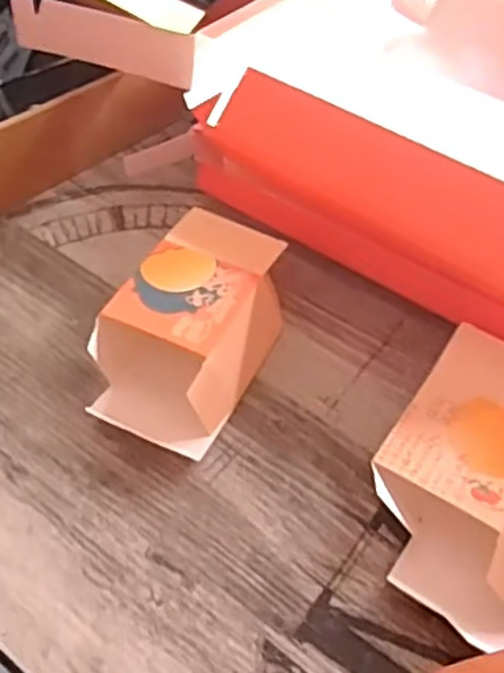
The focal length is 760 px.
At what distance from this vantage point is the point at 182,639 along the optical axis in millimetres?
445

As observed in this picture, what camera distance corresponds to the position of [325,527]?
0.488 meters

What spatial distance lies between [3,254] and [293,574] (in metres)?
0.352

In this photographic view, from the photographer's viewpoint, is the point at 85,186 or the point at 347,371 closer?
the point at 347,371

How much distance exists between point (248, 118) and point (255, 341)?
181mm

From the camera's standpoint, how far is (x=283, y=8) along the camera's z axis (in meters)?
0.687

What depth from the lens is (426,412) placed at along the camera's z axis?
50.8 centimetres

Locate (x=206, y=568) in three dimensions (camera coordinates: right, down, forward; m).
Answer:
(-0.027, 0.135, 0.470)

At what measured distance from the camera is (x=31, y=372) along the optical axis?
0.557 meters

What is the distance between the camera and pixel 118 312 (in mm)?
531

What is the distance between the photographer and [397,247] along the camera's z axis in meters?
0.571

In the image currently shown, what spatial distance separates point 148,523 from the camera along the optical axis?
0.486m

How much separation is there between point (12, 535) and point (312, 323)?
0.259m

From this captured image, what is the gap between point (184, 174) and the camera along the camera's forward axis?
697mm

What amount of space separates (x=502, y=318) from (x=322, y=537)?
20.5cm

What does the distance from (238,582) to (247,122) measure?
339 millimetres

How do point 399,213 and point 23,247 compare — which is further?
point 23,247

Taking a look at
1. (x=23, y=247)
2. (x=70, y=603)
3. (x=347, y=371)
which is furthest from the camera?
(x=23, y=247)

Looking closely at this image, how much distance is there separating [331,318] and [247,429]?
124 mm

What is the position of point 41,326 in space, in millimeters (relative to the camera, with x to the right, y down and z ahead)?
(-160, -9, 585)

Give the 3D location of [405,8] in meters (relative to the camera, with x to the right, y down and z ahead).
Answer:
(0.182, -0.388, 0.854)

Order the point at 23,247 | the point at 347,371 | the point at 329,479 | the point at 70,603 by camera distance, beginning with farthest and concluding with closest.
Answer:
the point at 23,247, the point at 347,371, the point at 329,479, the point at 70,603
